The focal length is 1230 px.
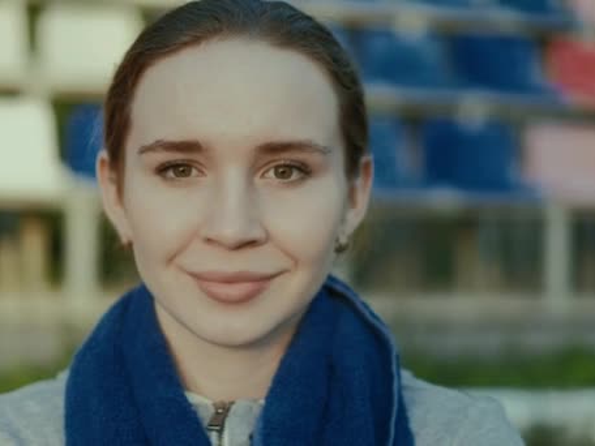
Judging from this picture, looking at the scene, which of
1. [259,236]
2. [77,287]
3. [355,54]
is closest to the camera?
[259,236]

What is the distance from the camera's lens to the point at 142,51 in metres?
1.57

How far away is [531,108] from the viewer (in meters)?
5.76

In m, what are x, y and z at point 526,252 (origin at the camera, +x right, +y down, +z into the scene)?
(1.13, 0.14, 6.10)

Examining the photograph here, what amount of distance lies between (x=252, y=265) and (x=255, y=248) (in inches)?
0.8

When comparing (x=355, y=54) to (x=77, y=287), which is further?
(x=355, y=54)

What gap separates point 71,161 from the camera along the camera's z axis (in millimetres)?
4829

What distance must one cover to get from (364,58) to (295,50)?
4.06m

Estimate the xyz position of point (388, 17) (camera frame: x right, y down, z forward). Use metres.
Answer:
(0.40, -0.91, 5.45)

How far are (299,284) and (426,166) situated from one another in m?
4.07

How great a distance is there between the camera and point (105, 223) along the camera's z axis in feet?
16.1

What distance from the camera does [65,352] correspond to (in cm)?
335

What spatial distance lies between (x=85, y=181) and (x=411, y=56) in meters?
1.57

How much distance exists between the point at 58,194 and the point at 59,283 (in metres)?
0.79

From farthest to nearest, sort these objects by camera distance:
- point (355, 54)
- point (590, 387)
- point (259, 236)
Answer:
point (355, 54) → point (590, 387) → point (259, 236)

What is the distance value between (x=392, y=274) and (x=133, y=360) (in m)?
4.64

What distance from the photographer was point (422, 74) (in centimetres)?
540

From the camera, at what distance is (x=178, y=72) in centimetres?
152

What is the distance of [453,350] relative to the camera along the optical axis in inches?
160

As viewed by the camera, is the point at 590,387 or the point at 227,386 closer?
the point at 227,386

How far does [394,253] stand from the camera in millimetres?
6137

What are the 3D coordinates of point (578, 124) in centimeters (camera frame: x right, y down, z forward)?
(136, -48, 598)

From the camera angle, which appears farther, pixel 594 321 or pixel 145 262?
pixel 594 321
